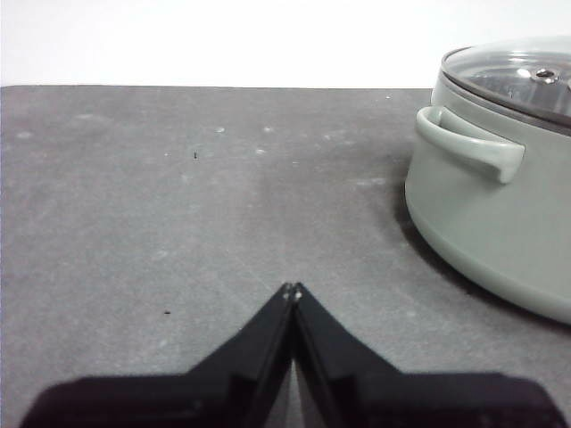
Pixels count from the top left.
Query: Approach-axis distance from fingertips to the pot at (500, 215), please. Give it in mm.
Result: 121 mm
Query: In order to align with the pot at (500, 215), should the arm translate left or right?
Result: Right
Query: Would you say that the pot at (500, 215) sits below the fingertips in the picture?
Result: No
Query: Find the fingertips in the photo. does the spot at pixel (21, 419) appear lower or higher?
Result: Lower
